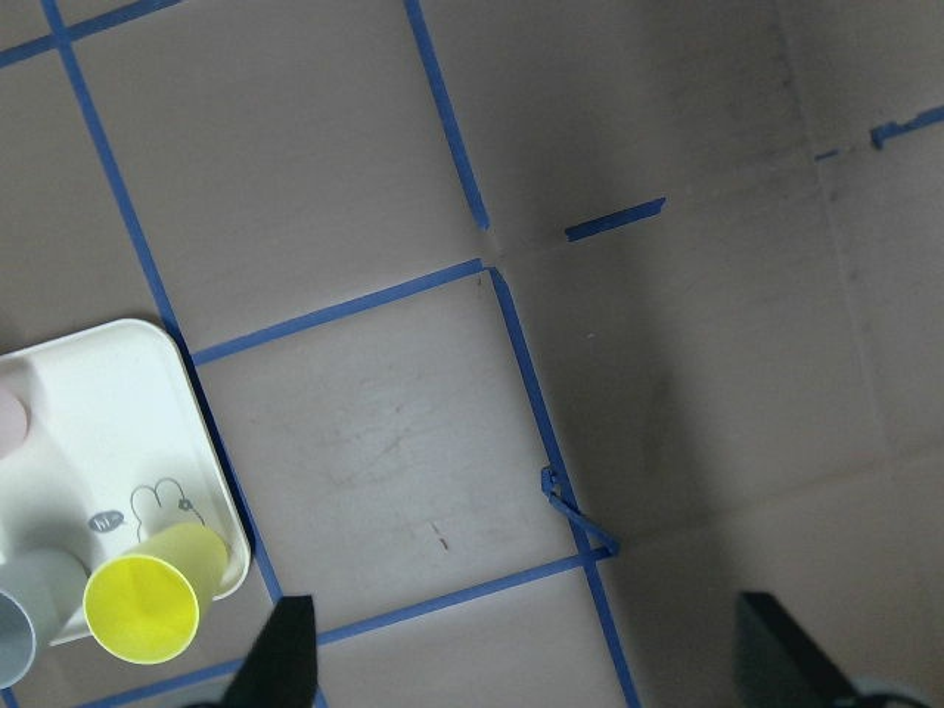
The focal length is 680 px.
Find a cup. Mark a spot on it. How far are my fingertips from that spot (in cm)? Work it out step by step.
Where the fingertips would meet: at (528, 601), depth ~ 16.0 cm
Cup: at (149, 596), depth ~ 47.8 cm
Forward = object depth - fingertip depth = 47.8 - 16.0 = 31.8 cm
Right of the fingertips ~ -24.3 cm
Down from the fingertips ~ 11.3 cm
Straight-line distance = sqrt(forward**2 + right**2 + down**2) = sqrt(31.8**2 + (-24.3)**2 + 11.3**2) = 41.6 cm
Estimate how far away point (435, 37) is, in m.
0.471
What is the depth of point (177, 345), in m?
0.505
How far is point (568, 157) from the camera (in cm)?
48.3
